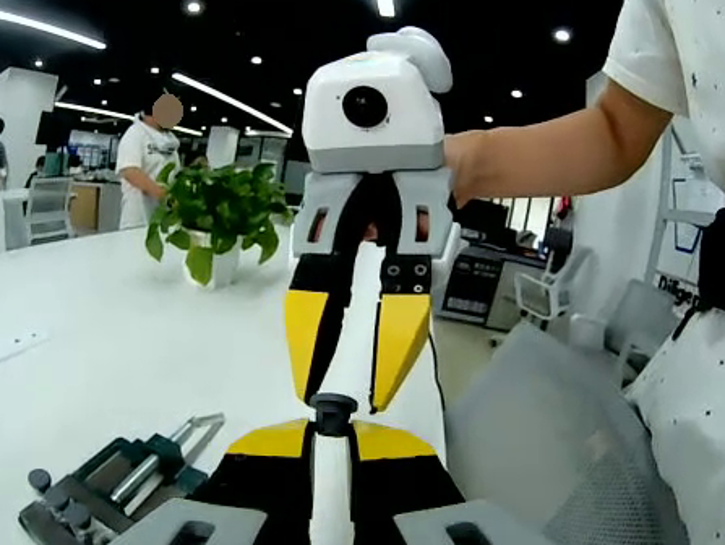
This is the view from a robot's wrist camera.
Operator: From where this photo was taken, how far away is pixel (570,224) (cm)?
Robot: 254.7 cm.
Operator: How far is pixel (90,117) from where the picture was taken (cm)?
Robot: 434.9 cm.
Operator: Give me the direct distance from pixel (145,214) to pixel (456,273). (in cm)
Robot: 244.3 cm.
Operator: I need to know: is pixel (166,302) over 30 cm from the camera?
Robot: Yes.
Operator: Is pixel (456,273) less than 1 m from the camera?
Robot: No.
